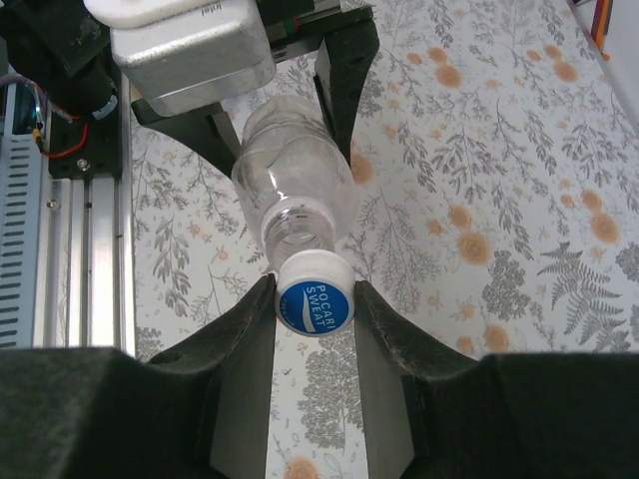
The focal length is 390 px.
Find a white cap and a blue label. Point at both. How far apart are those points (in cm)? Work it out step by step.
White cap: pixel (316, 281), depth: about 13.0 cm
Blue label: pixel (314, 306), depth: about 13.4 cm
Gap in the image plane: about 0.9 cm
Depth gap = 13.4 - 13.0 = 0.4 cm
Total distance = sqrt(gap in the image plane^2 + depth gap^2) = sqrt(0.9^2 + 0.4^2) = 1.0 cm
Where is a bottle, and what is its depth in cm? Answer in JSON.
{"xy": [292, 177], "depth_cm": 17.5}
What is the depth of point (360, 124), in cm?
50.7
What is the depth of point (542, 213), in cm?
50.3
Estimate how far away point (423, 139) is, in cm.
51.4
